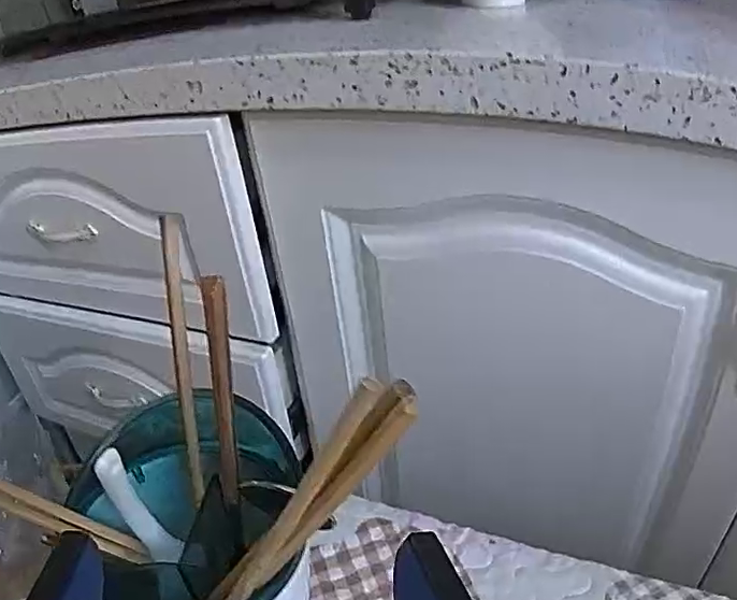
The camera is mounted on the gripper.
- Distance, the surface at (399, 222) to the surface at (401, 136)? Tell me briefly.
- The surface at (399, 222) and the surface at (401, 136) are 7.3 cm apart.
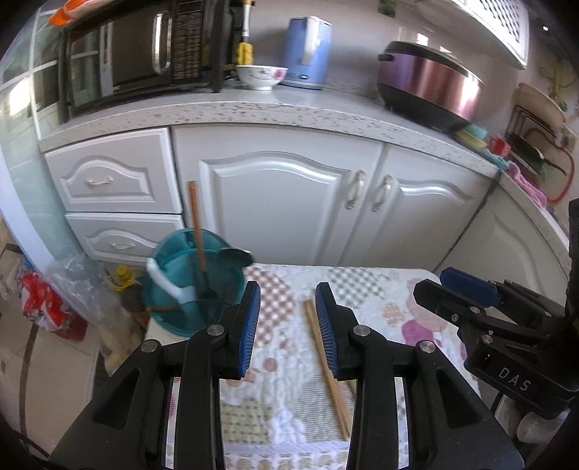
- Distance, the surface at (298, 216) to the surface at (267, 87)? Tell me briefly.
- The surface at (298, 216) and the surface at (267, 87) are 33.2 cm apart.
